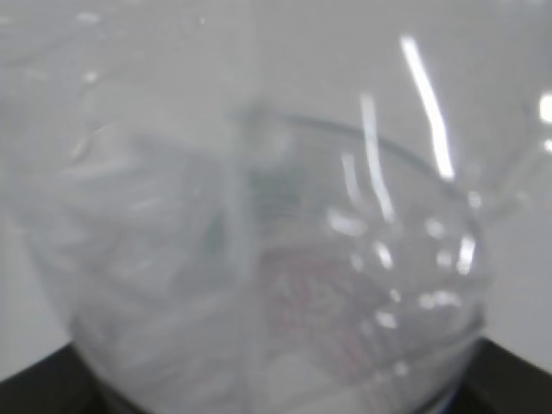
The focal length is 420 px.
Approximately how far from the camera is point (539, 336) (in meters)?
0.283

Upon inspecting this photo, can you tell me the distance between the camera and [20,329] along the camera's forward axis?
350 millimetres

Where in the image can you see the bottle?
(260, 260)

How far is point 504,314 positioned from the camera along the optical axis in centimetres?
30.0
